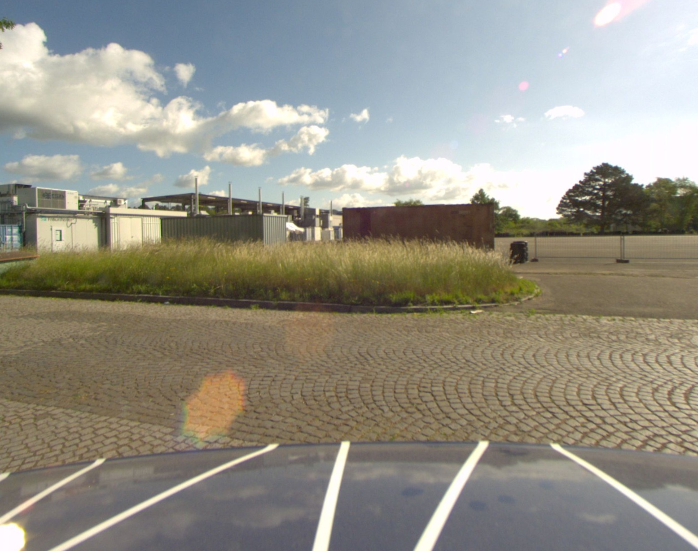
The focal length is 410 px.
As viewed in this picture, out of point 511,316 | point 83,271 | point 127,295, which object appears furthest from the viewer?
point 83,271

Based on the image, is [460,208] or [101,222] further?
[101,222]

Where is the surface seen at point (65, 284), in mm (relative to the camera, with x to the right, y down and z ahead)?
(-8750, 253, 12588)

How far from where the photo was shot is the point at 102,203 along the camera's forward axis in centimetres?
4244

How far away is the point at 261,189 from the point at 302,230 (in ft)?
39.6

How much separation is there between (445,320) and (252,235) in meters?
12.7

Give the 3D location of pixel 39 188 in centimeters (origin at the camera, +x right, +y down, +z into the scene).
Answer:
(-2396, -682, 3094)

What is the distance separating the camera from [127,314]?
932cm

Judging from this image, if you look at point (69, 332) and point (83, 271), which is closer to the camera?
point (69, 332)

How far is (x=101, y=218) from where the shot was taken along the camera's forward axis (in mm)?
35907

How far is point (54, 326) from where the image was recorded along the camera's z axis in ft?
26.1

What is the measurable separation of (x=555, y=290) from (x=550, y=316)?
137 inches

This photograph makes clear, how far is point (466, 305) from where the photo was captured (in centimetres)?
894

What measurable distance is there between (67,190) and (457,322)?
36.3m

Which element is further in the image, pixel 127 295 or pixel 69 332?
pixel 127 295

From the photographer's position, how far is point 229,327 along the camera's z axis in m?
7.84

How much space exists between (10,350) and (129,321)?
230 centimetres

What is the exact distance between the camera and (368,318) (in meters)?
8.86

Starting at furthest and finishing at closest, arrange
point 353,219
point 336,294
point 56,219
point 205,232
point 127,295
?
point 56,219 > point 205,232 > point 353,219 > point 127,295 > point 336,294

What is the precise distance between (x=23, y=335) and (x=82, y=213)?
32442 millimetres

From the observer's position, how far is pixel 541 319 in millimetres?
8403

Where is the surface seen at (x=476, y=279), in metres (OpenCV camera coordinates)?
(3.16, 0.08, 10.20)

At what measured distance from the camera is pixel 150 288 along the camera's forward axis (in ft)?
37.9
